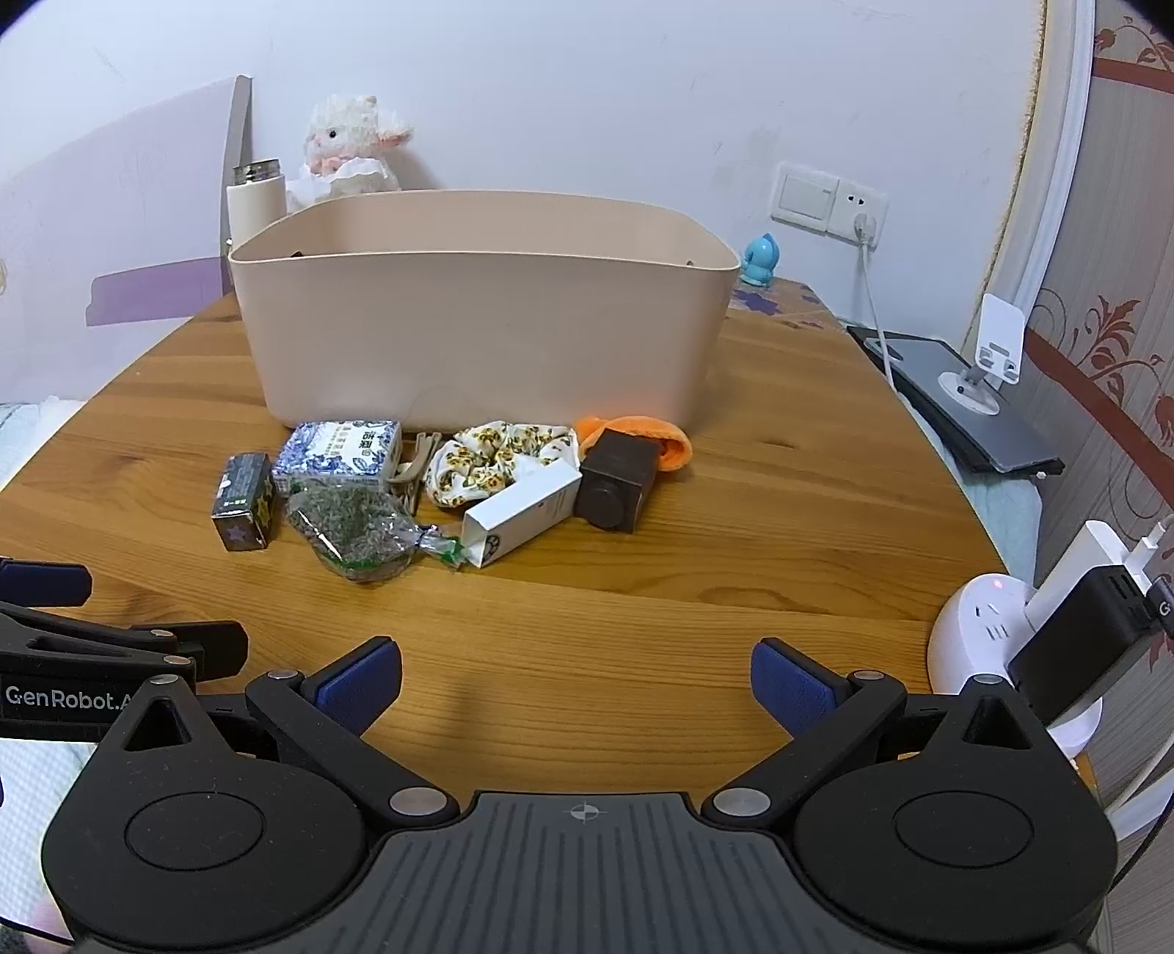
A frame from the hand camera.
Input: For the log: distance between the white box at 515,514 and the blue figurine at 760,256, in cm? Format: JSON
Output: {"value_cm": 57.4}
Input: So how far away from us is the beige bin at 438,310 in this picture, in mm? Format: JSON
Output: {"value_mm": 251}
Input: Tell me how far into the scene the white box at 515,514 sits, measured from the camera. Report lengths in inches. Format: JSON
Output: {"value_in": 9.2}
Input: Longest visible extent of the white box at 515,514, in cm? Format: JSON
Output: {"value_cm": 6.3}
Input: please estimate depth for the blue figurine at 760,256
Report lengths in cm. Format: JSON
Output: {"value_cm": 62.5}
